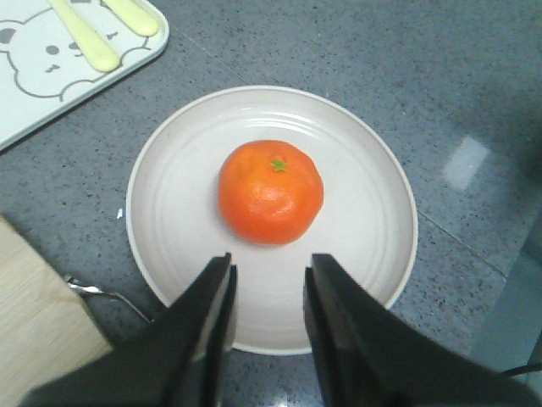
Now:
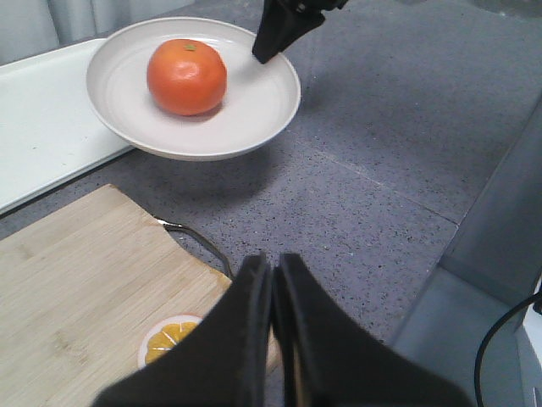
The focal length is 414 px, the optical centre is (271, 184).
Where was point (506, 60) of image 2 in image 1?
out of view
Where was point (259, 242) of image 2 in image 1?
hidden
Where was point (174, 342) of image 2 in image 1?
out of view
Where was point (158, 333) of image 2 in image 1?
out of view
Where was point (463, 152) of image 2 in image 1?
[519, 144]
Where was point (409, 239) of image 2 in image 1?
[439, 305]
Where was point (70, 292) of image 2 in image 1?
out of view
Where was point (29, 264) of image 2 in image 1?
out of view
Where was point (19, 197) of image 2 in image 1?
out of view
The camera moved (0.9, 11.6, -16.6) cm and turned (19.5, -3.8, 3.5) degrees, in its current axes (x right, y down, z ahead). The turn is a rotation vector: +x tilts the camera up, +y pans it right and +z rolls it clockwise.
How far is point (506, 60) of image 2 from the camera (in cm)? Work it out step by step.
Match in image 1: out of view, so can't triangulate
Estimated depth ≈ 72.6 cm
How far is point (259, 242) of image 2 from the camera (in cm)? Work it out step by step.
Match in image 1: hidden, so can't triangulate
Estimated depth ≈ 39.3 cm
